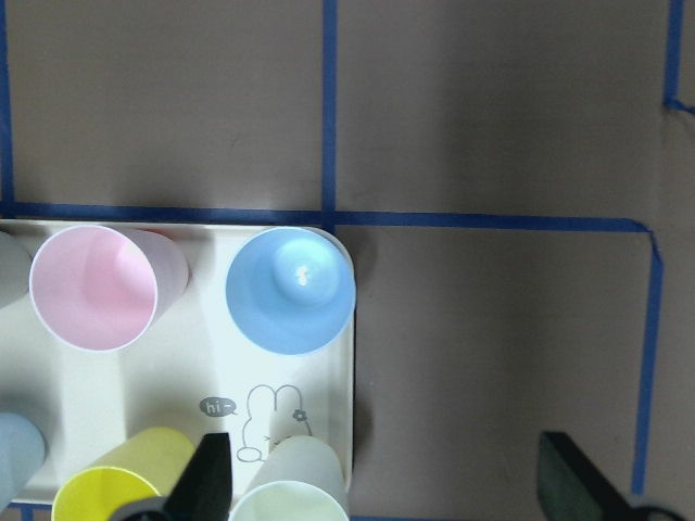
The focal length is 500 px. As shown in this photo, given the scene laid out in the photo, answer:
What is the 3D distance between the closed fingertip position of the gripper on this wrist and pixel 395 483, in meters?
0.259

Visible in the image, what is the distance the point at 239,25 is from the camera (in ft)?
1.160

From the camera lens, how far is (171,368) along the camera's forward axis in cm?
38.4

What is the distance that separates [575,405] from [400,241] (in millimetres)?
181

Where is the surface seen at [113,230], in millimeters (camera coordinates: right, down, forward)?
(-135, -18, 287)

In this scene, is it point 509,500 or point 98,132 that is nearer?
point 98,132

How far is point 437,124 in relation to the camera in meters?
0.358

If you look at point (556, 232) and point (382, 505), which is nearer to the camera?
point (556, 232)

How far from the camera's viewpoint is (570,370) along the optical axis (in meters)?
0.376

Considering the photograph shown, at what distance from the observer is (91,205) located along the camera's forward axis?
372 mm

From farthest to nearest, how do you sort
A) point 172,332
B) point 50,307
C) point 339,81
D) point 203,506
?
point 172,332 > point 339,81 > point 50,307 > point 203,506

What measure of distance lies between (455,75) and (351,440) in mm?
277

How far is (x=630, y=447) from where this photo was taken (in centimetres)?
38.2

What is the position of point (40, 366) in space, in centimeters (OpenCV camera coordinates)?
(-23.7, 8.0, 38.5)

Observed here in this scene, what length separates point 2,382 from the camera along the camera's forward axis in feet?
1.273

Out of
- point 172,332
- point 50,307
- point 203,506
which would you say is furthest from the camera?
point 172,332

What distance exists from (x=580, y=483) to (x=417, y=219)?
262 millimetres

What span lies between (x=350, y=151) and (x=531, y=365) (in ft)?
0.681

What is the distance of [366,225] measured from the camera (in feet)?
1.208

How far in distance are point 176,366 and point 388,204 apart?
202mm

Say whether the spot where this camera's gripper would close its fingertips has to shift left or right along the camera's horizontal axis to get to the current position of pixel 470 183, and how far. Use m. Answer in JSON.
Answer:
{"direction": "right", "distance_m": 0.074}

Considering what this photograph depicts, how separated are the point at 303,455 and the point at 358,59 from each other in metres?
0.279

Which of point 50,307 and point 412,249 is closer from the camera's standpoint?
point 50,307

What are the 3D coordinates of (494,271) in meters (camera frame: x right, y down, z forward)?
(0.106, 0.007, 0.369)

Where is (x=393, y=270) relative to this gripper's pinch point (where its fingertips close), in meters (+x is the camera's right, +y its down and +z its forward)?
(0.020, -0.051, 0.211)

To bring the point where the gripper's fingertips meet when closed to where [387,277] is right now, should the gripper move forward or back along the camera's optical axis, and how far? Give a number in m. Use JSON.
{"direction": "forward", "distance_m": 0.212}

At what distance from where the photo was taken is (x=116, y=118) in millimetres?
363
